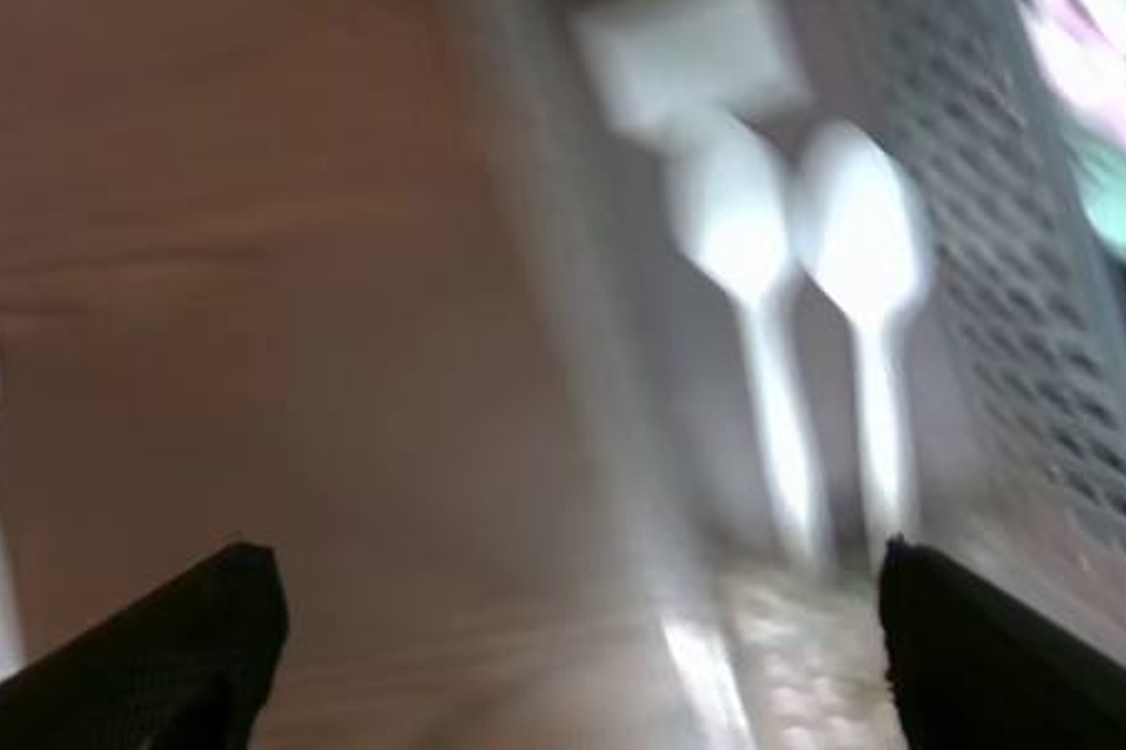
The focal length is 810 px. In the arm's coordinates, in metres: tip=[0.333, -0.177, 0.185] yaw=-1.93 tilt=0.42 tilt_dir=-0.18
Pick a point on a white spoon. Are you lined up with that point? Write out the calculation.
White spoon: pixel (860, 225)
Where the gripper would land: (608, 371)
Gap right in the image ~ 0.088 m
Gap up in the image ~ 0.054 m
Image right, in the arm's axes = (cos(yaw), sin(yaw)) = (cos(-1.93), sin(-1.93)) = (-0.352, -0.936)
Image up, in the arm's axes = (-sin(yaw), cos(yaw)) = (0.936, -0.352)
Move = gap right * image right + gap up * image up = 0.088 * (-0.352, -0.936) + 0.054 * (0.936, -0.352) = (0.020, -0.101) m
New position = tip + move = (0.333, -0.177) + (0.020, -0.101) = (0.353, -0.278) m
Length of the move = sqrt(0.020**2 + (-0.101)**2) = 0.103 m
Lined up (within 0.02 m)? 0.103 >= 0.02, so no
